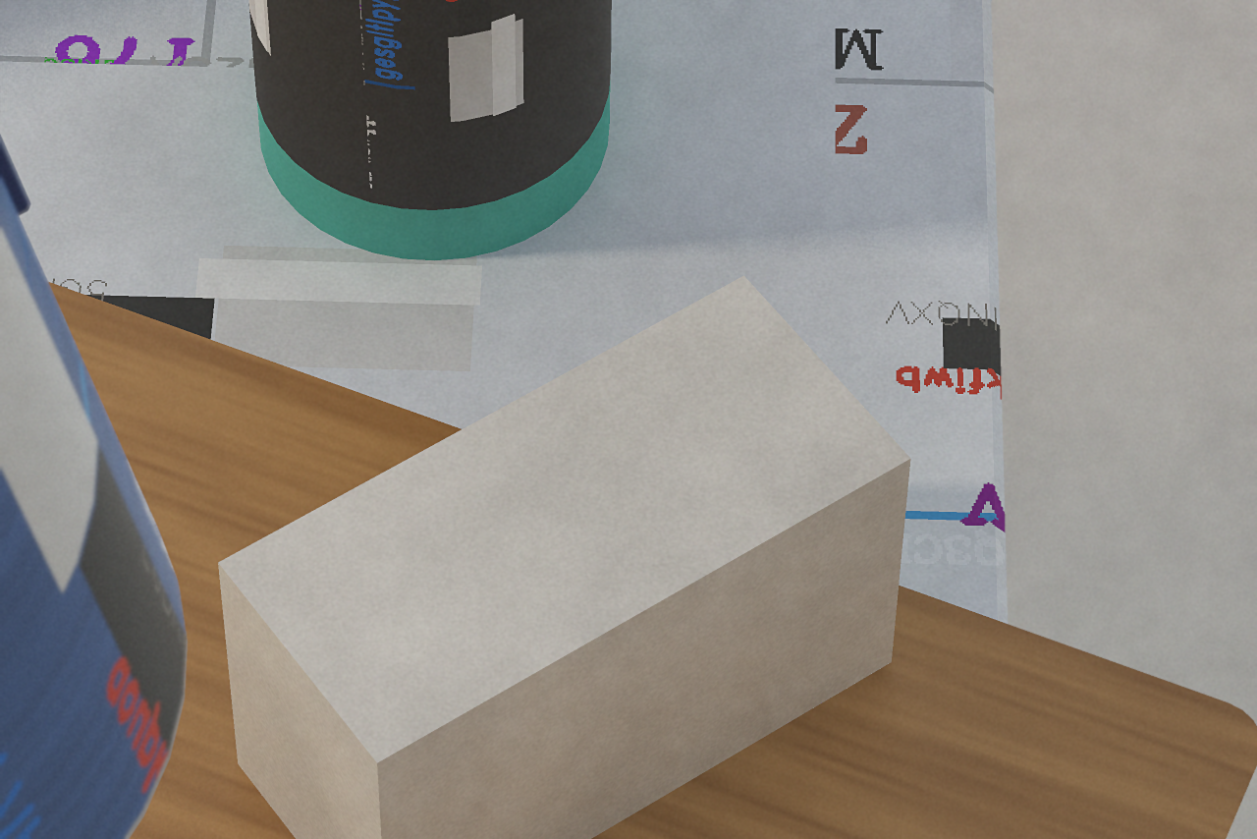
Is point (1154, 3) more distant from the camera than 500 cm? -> Nope
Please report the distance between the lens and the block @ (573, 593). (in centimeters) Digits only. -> 79.3
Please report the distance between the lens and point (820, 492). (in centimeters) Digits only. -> 80.6
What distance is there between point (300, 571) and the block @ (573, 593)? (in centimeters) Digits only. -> 4.5
